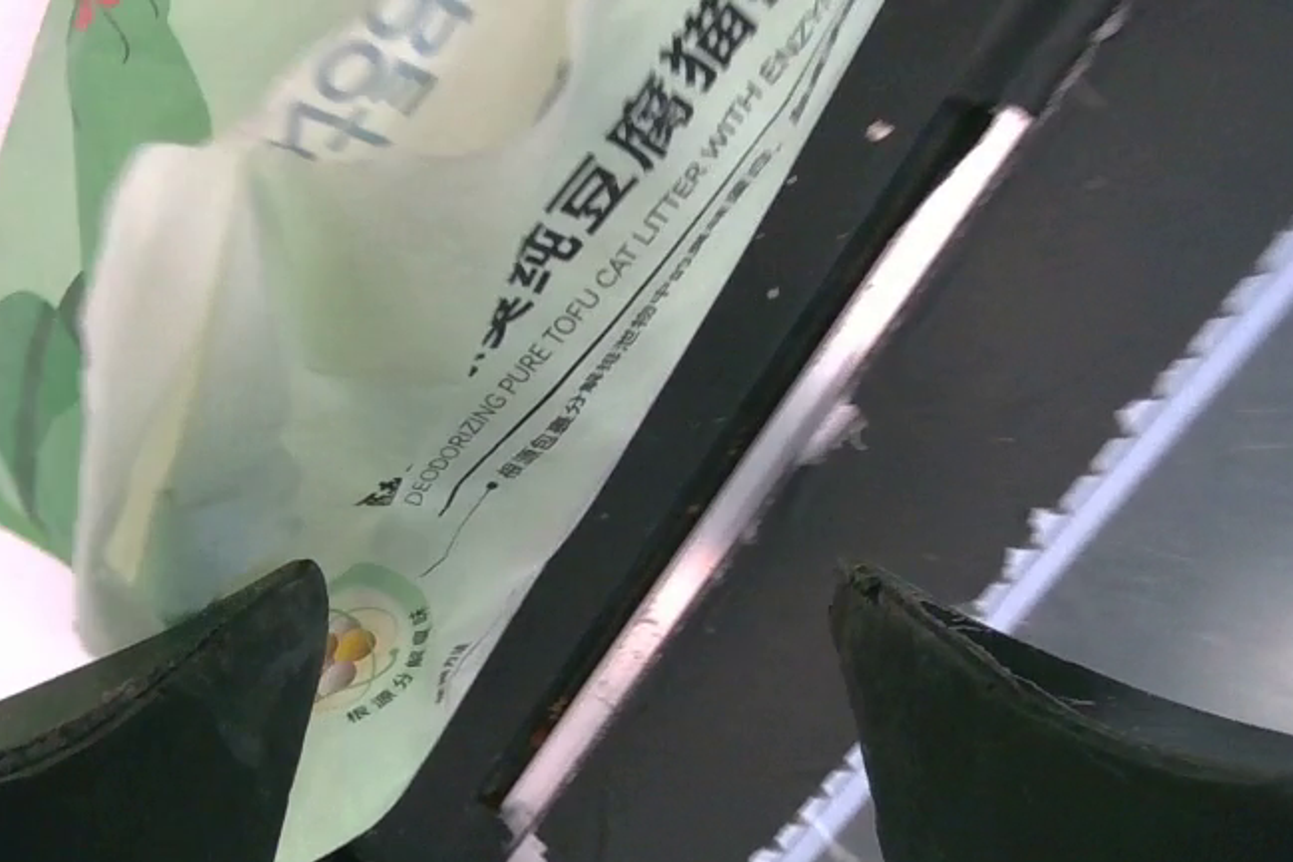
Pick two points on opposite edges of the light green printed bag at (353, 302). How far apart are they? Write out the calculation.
Physical size ≈ 15.2 cm
Opposite edges: (20, 100), (614, 461)
Size in the image = sqrt((614 - 20)^2 + (461 - 100)^2) = 695 px
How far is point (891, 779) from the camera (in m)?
0.121
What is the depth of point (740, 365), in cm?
21.8
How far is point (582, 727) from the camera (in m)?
0.248
